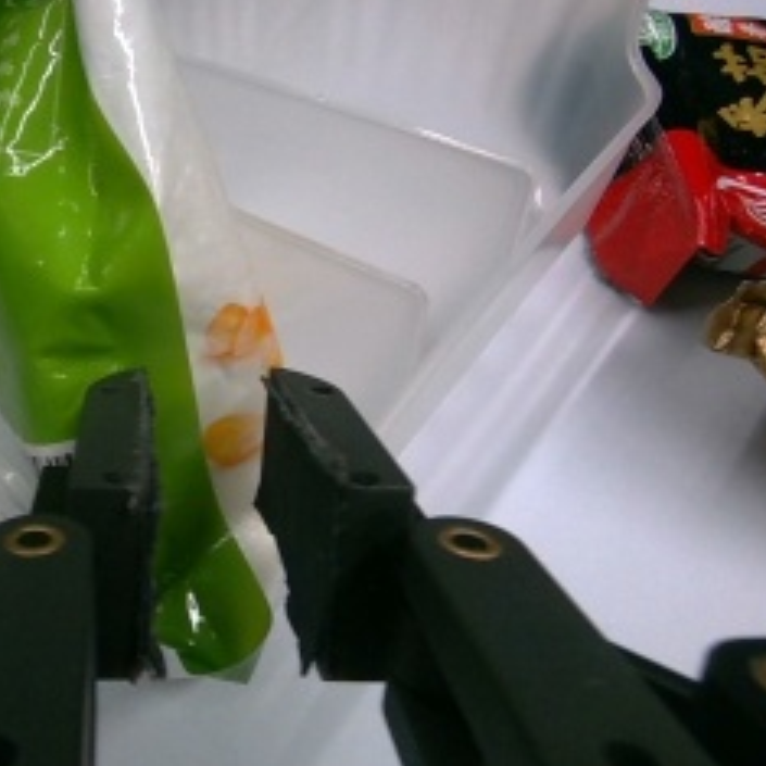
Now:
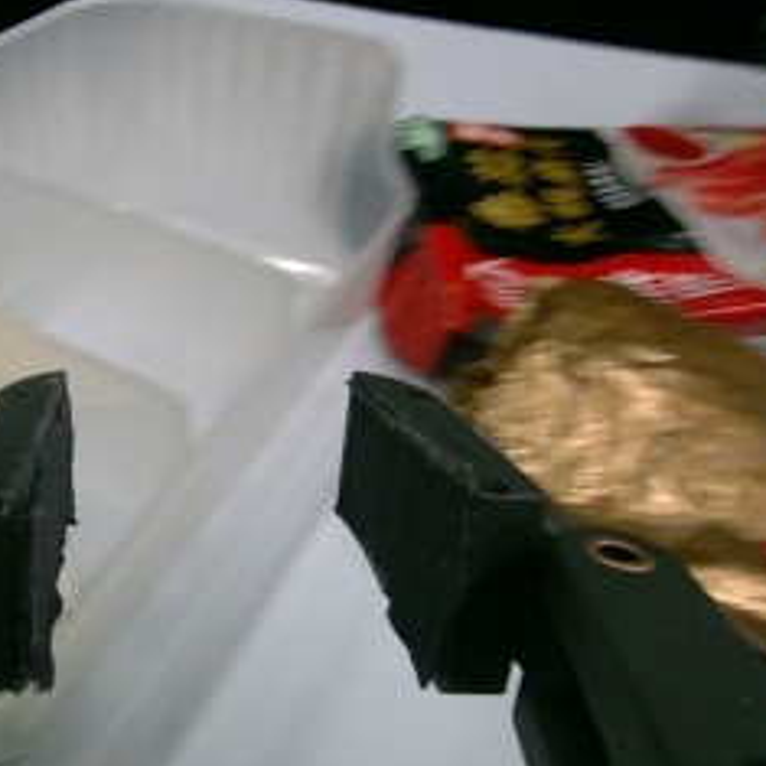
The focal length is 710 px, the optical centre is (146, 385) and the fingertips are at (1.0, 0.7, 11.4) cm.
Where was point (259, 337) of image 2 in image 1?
[490, 235]
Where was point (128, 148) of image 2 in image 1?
[306, 49]
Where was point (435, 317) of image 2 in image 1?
[676, 235]
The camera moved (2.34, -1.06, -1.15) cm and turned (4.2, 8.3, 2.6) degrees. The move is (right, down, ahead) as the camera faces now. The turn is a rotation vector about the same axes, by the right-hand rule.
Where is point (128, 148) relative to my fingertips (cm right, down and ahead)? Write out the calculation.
In image 1: (306, 49)
Lens distortion: small
Without the rotation = (306, 49) rotated by (-4.2, -8.3, -2.6) degrees = (184, 112)
Disparity in x = 184 − 128 = 56 px
Pixels from centre = 184 − 146 = 38 px
Depth = (focal length × move right − pixels from centre × move ahead) / disparity = (710 × 2.34 − 38 × (-1.15)) / 56 = (1661.4 − (-43.7)) / 56 = 1705.1 / 56 = 30.4 cm
Right of the camera = (x − centre x) × depth / focal length = (128 − 146) × 30.4 / 710 = -0.8 cm
Down from the camera = (y − centre y) × depth / focal length = (148 − 385) × 30.4 / 710 = -10.1 cm
Offset = (right, down, depth) − fingertips = (-0.8, -10.1, 30.4) − (1.0, 0.7, 11.4) = (-1.8, -10.8, 19.0) cm
Is that point where the fingertips would close? no
